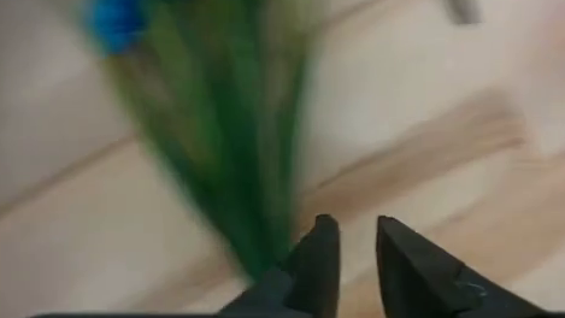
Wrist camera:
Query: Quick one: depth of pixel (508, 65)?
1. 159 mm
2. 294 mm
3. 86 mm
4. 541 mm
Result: 1
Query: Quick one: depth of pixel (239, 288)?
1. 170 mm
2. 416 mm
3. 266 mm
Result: 1
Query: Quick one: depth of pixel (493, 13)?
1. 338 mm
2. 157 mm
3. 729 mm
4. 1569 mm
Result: 2
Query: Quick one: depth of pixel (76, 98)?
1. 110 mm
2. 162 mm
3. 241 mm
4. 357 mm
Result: 2
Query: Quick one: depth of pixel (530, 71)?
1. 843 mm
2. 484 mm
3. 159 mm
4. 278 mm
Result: 3
